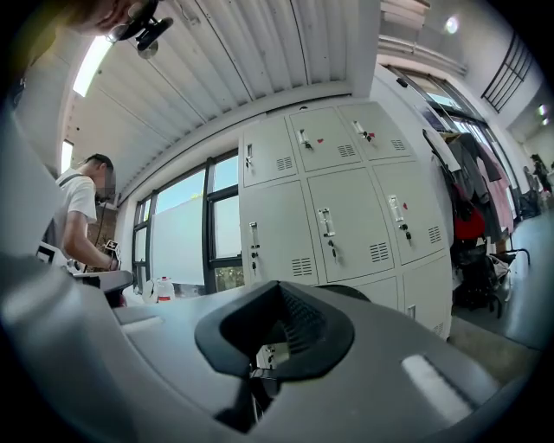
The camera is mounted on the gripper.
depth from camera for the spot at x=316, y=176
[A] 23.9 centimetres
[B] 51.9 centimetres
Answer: [B] 51.9 centimetres
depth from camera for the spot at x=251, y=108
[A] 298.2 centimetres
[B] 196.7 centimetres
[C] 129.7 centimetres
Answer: [C] 129.7 centimetres
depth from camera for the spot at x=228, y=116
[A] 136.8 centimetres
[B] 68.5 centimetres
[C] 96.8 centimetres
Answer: [A] 136.8 centimetres
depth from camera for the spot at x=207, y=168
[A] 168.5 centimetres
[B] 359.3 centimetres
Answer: [A] 168.5 centimetres
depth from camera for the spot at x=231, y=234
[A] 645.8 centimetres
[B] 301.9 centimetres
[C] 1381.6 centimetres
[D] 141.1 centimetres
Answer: [D] 141.1 centimetres
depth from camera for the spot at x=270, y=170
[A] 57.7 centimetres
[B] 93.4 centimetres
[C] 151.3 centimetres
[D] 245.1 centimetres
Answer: [A] 57.7 centimetres
